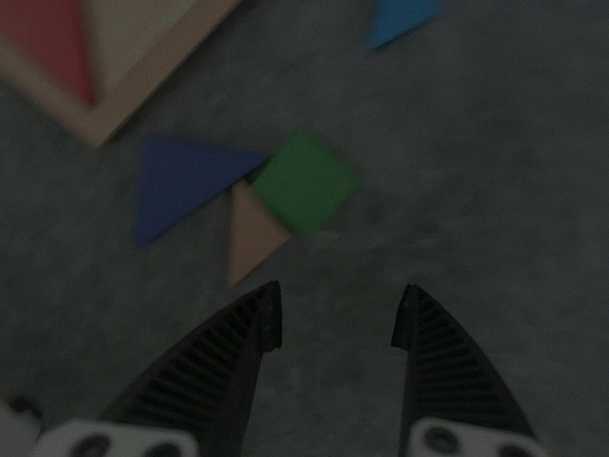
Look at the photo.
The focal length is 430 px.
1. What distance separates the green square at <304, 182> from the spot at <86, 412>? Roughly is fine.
149 millimeters or so.
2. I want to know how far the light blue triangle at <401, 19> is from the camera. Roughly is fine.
181 millimeters or so.
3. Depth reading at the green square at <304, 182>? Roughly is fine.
I'd estimate 189 millimeters.
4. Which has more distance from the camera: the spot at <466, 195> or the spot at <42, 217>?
It's the spot at <466, 195>.
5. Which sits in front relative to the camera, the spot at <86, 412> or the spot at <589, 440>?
Pretty sure it's the spot at <86, 412>.
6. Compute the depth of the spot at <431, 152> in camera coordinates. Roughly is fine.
The depth is 213 millimeters.
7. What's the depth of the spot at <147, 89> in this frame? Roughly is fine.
Looks like 166 millimeters.
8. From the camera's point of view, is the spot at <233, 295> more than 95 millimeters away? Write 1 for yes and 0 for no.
1
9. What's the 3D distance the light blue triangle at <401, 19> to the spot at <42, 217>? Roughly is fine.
It comes to 167 millimeters.
